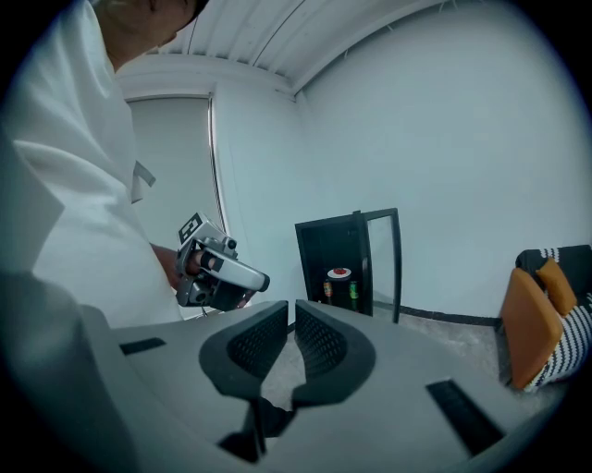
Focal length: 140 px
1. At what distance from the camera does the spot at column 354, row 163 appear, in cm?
Around 116.0 cm.
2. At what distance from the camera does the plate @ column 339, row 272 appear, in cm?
Around 89.9 cm.
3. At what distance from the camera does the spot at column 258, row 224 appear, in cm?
Around 112.5 cm.
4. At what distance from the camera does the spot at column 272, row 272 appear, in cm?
Around 117.6 cm.
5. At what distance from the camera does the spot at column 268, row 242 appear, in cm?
Around 117.1 cm.
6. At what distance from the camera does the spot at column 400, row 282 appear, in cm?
Around 81.3 cm.
